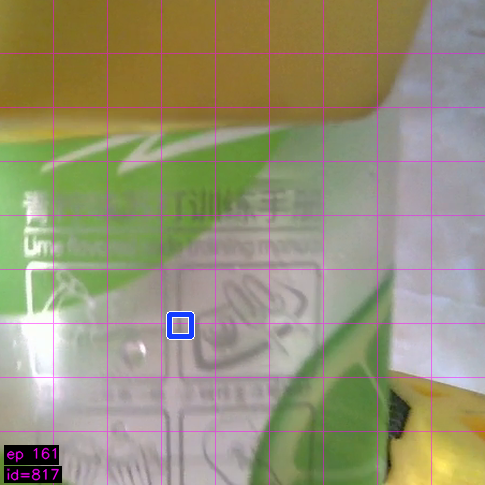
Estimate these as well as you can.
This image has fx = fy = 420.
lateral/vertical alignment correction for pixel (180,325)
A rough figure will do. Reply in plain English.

Adjust 2 mm left and 31 mm up.

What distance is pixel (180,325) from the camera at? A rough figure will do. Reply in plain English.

I'd say 65 mm.

